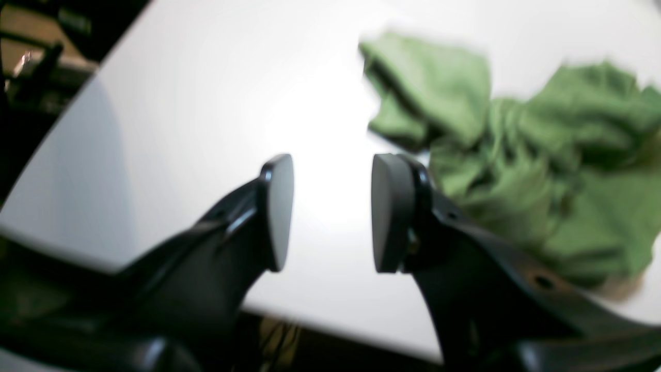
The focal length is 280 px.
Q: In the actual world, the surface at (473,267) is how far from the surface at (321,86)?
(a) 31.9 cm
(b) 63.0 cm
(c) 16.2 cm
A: a
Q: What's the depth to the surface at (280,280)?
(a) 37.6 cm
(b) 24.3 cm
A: b
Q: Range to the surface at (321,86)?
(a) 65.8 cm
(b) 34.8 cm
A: b
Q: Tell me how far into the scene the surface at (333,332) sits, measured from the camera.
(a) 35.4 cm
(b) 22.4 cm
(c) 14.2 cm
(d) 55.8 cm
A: b
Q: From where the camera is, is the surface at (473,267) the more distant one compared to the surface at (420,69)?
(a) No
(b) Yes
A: a
